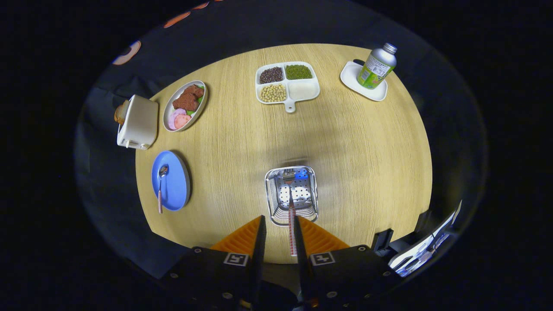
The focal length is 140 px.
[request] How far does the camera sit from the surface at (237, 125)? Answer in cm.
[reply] approximately 32.4cm
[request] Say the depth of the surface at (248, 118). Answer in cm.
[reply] approximately 32.1cm
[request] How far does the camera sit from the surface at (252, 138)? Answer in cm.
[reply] approximately 31.5cm
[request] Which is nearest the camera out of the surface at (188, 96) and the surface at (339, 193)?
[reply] the surface at (339, 193)
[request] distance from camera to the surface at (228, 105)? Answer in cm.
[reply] approximately 33.5cm
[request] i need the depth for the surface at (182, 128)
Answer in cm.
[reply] approximately 32.6cm
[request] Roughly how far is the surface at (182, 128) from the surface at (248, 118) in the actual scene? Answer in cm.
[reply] approximately 20.5cm
